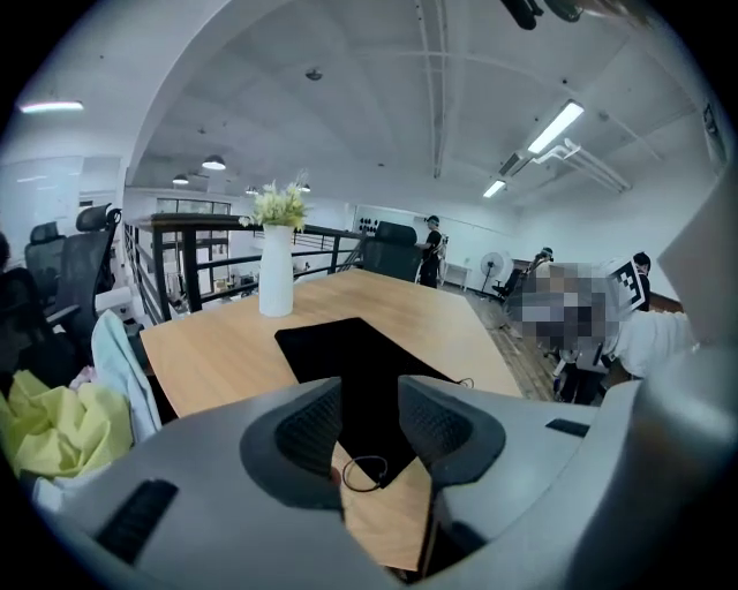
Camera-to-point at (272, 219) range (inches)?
13.4 inches

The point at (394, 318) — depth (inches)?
22.4 inches

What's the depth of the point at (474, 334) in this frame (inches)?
21.5 inches

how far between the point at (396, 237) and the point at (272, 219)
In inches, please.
45.0 inches

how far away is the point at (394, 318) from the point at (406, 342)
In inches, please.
5.4 inches

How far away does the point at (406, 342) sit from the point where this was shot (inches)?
17.3 inches

